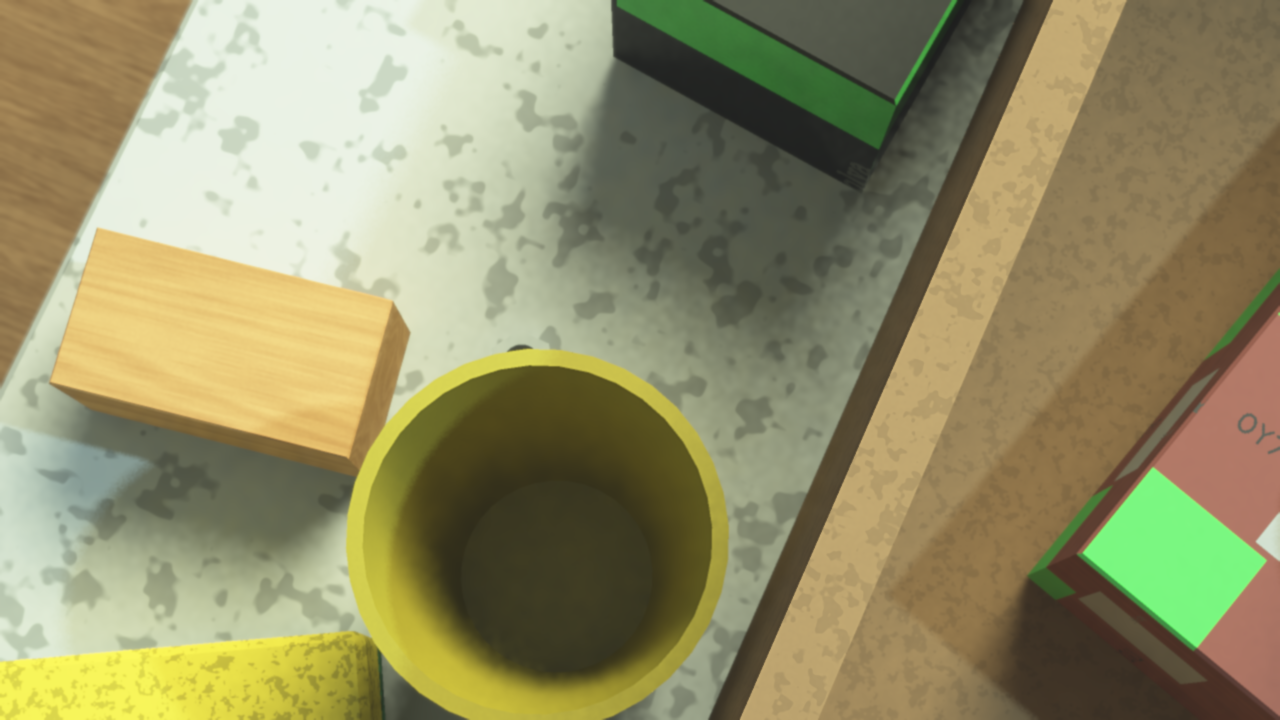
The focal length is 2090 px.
How much further from the lens than the spot at (x=949, y=320) is the spot at (x=289, y=428) in cm? Digits only. Answer: 13.3
Find the distance between the cup at (x=537, y=538) and the spot at (x=289, y=428). In cm, please. Digits only. Answer: 6.2
I want to know how far the block at (x=231, y=352) is from the spot at (x=469, y=533). In cm, please. Digits only. Answer: 6.6
